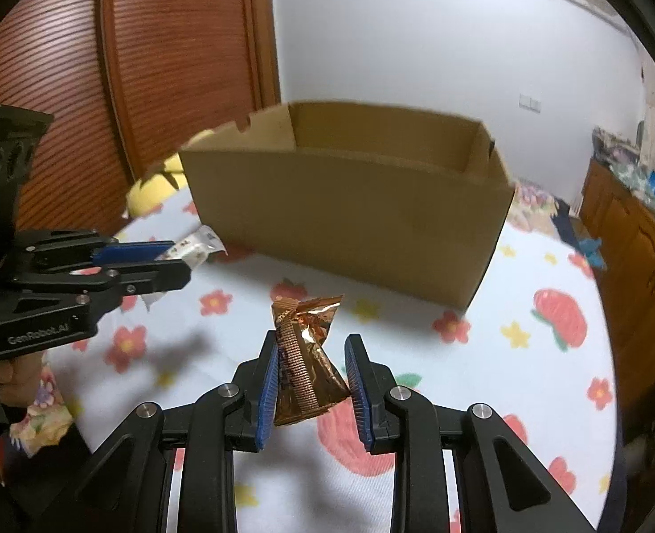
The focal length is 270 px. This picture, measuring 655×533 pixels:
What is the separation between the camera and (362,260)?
228 mm

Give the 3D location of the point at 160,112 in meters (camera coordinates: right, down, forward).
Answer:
(-0.541, -0.512, 0.678)

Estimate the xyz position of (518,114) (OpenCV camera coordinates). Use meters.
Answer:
(1.257, -0.980, 1.259)

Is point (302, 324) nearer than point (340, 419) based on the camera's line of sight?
Yes

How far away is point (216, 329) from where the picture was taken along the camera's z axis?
0.208 metres

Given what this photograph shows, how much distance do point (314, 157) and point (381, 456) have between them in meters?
0.202

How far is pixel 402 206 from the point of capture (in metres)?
0.179

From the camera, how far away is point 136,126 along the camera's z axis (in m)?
0.616

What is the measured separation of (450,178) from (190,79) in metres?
1.007

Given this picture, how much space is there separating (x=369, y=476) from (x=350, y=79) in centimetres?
205.7

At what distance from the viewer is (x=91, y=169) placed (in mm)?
546

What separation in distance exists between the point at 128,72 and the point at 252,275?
0.818m

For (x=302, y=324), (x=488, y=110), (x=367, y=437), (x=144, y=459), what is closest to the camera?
(x=144, y=459)

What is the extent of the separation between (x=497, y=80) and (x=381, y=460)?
196.8cm

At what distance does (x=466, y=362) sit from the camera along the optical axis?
0.590 feet

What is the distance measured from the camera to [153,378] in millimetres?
169

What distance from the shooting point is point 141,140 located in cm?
65.2

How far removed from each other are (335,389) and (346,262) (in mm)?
145

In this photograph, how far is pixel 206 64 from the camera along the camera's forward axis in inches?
29.51

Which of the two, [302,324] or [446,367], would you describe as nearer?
[302,324]

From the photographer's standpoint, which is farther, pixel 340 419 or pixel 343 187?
pixel 343 187

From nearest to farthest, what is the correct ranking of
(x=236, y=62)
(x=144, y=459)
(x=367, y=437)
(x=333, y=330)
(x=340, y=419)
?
(x=144, y=459)
(x=367, y=437)
(x=340, y=419)
(x=333, y=330)
(x=236, y=62)

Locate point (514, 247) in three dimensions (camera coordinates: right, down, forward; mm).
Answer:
(223, -23, 271)
